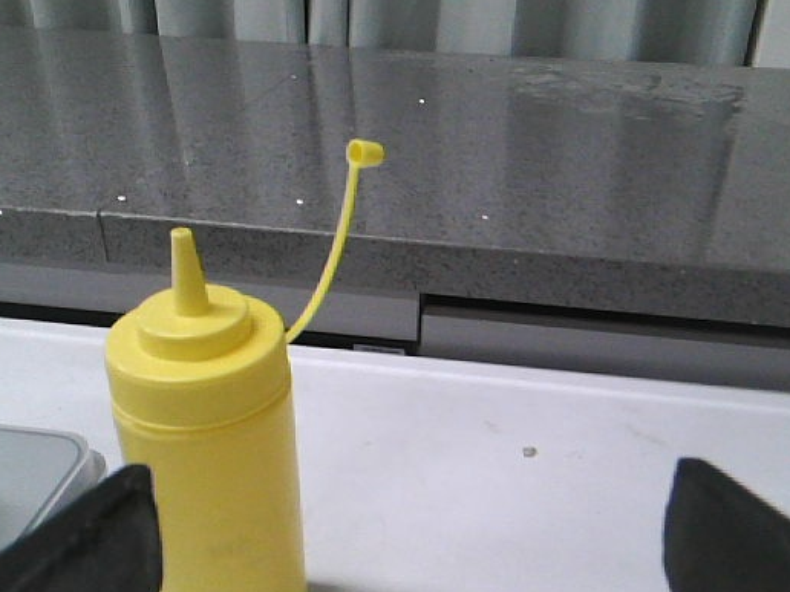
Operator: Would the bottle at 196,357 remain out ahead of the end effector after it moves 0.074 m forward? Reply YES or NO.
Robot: YES
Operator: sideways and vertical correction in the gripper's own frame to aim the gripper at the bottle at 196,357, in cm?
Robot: 7.5 cm left / 3.1 cm down
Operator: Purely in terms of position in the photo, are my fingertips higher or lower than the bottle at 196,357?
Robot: lower
